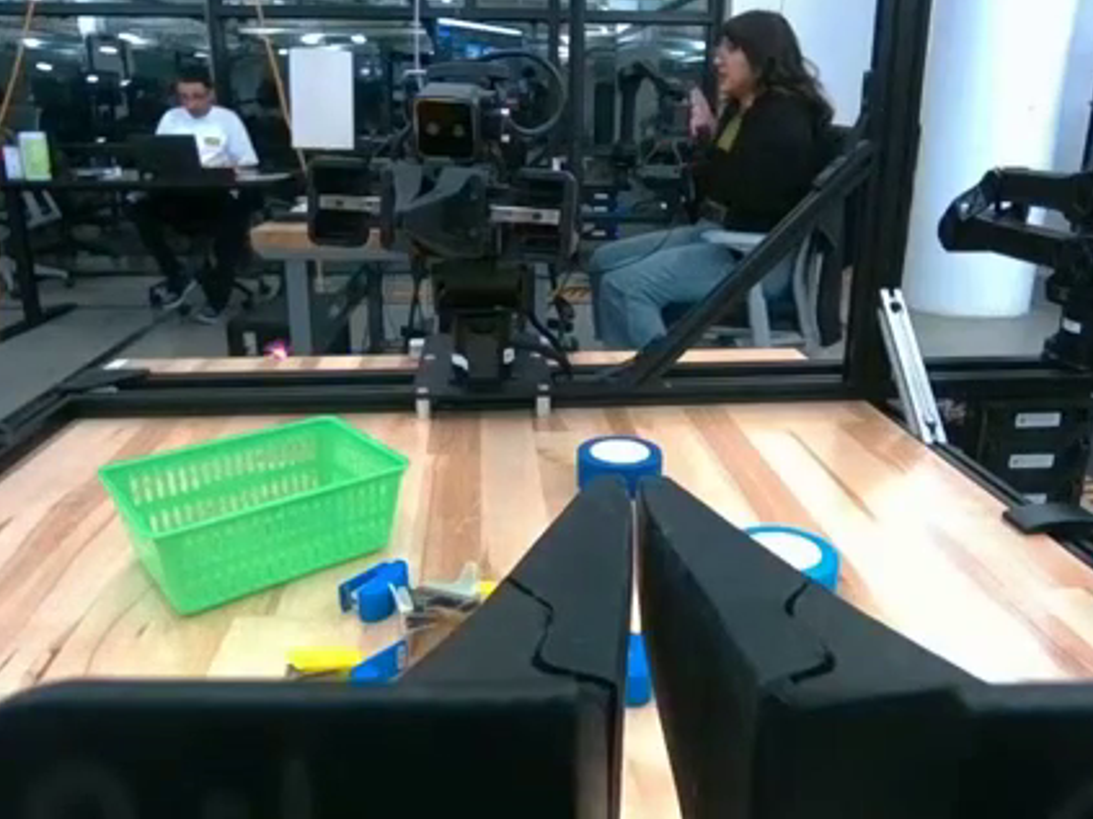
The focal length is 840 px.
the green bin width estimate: 143 mm
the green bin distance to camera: 448 mm
